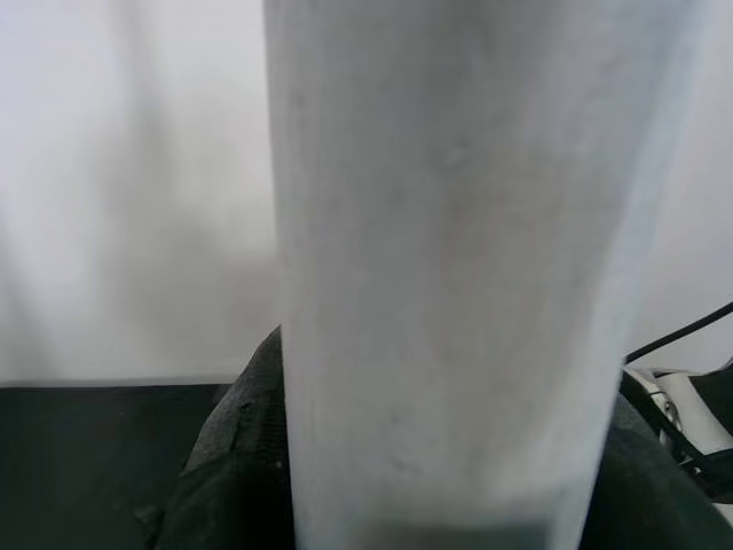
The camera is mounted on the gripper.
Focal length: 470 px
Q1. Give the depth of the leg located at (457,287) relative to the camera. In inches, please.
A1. About 2.0 in.

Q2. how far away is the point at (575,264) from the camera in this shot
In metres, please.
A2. Around 0.055 m.

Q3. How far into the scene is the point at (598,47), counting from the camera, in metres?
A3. That's 0.049 m.

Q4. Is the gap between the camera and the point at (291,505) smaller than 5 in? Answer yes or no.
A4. Yes

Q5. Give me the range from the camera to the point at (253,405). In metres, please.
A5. The camera is 0.065 m from the point at (253,405).

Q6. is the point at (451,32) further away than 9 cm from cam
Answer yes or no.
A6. No

